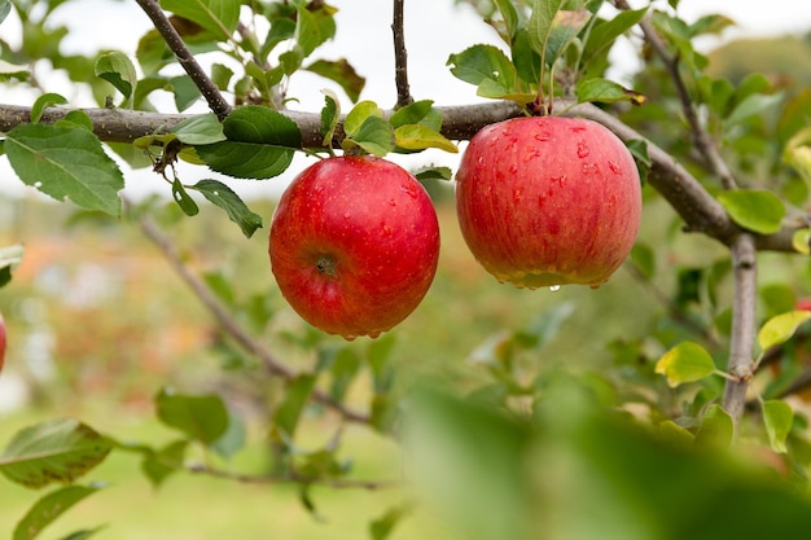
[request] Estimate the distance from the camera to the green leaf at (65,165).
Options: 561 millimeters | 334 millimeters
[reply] 561 millimeters
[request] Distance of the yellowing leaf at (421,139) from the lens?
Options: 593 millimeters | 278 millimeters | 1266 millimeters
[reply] 593 millimeters
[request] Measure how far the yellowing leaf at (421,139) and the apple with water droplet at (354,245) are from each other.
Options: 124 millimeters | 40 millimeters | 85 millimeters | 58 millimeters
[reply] 58 millimeters
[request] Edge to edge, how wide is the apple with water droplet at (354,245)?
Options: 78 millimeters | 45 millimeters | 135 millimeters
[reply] 78 millimeters
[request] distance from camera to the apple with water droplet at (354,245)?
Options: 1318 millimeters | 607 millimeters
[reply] 607 millimeters
